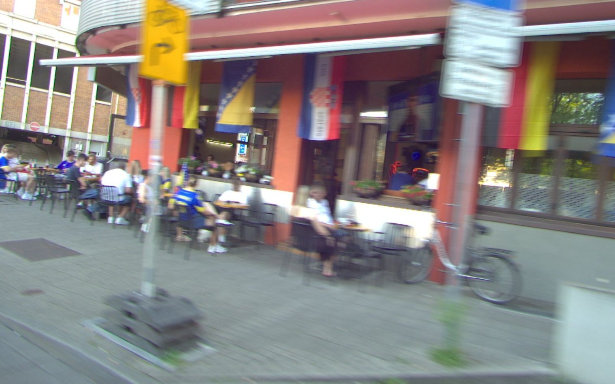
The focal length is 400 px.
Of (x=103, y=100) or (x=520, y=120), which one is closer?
(x=520, y=120)

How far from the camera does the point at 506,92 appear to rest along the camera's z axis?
341 centimetres

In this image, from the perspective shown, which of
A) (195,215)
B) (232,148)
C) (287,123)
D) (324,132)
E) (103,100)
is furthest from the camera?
(103,100)

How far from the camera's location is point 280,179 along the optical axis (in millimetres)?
7967

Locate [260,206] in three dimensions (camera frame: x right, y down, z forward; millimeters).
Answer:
(-965, 294, 8278)

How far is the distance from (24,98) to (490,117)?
31959mm

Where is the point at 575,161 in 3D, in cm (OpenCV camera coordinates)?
(675, -74, 974)

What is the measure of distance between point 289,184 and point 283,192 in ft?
0.67

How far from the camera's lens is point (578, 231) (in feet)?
17.5

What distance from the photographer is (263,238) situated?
8.09 m

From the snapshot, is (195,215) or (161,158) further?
(161,158)

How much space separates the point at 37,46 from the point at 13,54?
6034 millimetres

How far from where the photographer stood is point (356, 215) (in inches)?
284

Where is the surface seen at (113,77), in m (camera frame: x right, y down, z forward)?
(-5.82, -3.31, 12.22)

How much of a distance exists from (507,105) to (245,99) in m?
5.61

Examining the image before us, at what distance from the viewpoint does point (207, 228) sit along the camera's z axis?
6.43 metres

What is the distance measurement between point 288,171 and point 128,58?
417 centimetres

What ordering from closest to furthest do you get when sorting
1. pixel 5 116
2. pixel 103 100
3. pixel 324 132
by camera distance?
pixel 324 132 < pixel 5 116 < pixel 103 100

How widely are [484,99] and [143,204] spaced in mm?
5643

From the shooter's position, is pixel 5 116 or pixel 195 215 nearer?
pixel 195 215

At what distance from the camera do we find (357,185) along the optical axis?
7050mm

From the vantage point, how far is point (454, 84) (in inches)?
132

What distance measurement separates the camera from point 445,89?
3.12 m
